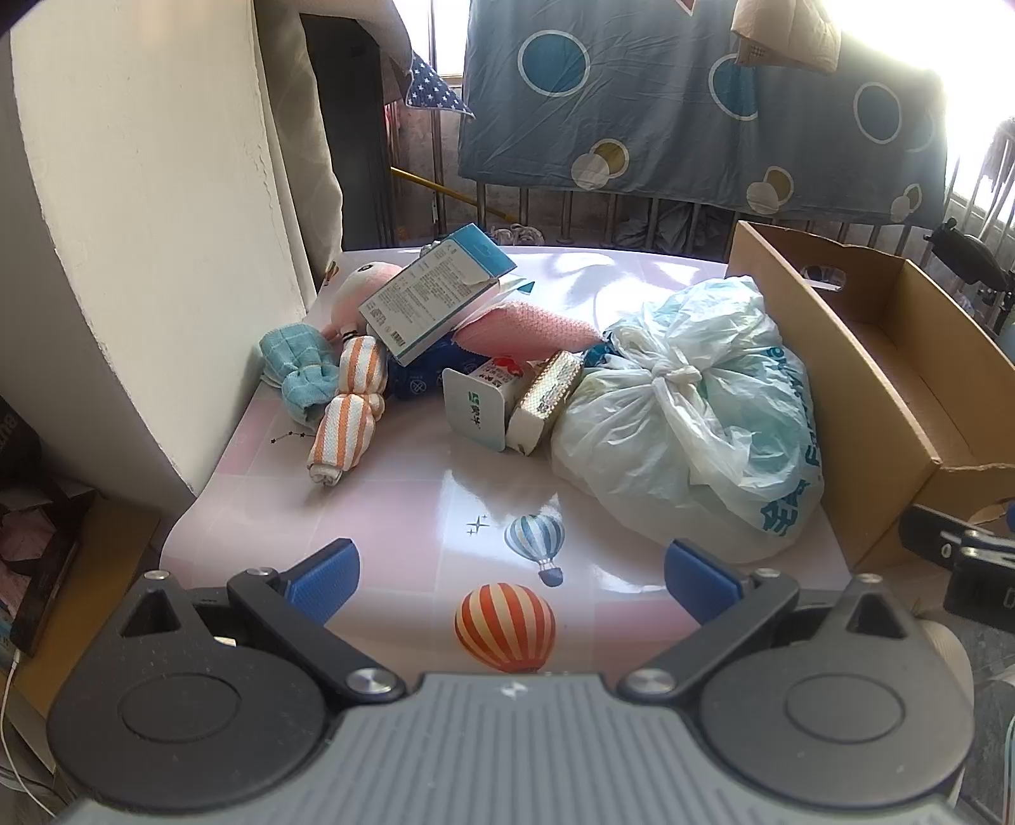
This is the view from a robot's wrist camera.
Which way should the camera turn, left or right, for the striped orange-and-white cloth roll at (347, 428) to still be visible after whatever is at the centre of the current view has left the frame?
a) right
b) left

b

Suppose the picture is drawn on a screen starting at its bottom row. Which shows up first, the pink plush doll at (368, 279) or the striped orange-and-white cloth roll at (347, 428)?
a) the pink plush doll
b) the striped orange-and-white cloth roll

b

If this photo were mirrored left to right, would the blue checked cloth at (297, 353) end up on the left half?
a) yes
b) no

b

